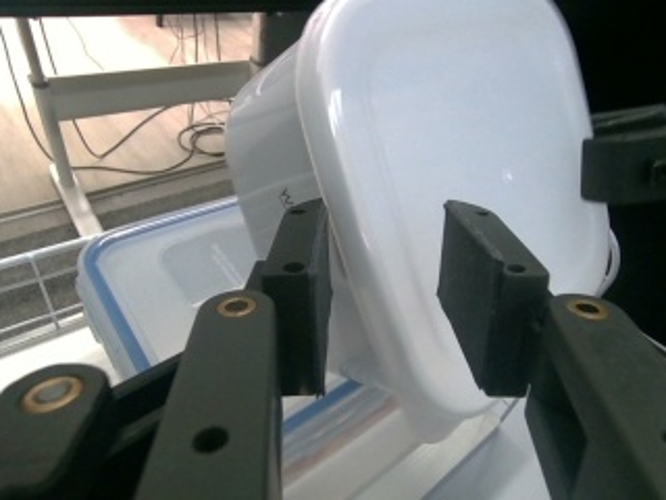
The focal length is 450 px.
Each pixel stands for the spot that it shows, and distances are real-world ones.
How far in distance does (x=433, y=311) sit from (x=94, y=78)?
167.4 centimetres

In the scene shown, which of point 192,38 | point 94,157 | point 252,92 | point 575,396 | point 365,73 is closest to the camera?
point 575,396

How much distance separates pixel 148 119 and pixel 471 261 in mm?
2267

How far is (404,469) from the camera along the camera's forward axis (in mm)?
397

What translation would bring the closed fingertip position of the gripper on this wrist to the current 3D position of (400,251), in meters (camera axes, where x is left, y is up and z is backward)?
(-0.004, 0.002, -0.022)

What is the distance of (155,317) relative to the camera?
17.2cm

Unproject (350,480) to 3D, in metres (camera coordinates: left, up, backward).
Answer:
(-0.008, -0.104, -0.202)

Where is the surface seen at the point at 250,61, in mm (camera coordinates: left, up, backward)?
(333, 769, -1860)

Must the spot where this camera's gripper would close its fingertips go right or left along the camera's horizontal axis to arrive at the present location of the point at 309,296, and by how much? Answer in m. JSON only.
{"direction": "left", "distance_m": 0.020}

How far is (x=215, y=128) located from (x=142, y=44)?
54.9 centimetres

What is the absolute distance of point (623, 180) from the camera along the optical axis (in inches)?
6.75

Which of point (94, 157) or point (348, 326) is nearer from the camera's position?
point (348, 326)

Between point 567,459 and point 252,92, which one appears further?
point 252,92

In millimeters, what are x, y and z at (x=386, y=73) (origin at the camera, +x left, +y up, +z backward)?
(-17, 57, -146)

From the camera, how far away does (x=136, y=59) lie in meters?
2.063

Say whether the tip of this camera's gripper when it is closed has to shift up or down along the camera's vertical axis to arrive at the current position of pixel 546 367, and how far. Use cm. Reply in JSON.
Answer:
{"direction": "down", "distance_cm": 1.8}

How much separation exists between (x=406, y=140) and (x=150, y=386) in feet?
0.357

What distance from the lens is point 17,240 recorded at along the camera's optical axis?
56.86 inches

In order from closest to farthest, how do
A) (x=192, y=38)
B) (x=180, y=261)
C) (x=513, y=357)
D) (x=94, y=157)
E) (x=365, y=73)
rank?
1. (x=513, y=357)
2. (x=365, y=73)
3. (x=180, y=261)
4. (x=94, y=157)
5. (x=192, y=38)

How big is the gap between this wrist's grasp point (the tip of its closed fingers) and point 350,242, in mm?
19

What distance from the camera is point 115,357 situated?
0.170 m

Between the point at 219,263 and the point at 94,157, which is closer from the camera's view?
the point at 219,263

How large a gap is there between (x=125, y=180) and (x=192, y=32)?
3.225ft

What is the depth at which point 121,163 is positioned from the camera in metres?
1.833

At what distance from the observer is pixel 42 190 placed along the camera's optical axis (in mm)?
1638

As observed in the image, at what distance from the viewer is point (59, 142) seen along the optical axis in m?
1.521
